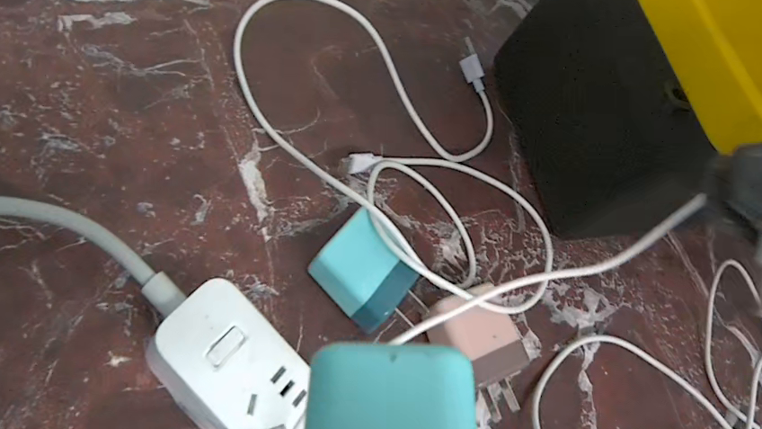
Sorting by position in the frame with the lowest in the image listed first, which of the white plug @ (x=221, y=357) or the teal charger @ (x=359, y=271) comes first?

The white plug.

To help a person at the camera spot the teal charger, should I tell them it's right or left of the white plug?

Right.

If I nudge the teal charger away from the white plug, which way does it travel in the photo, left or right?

Right.

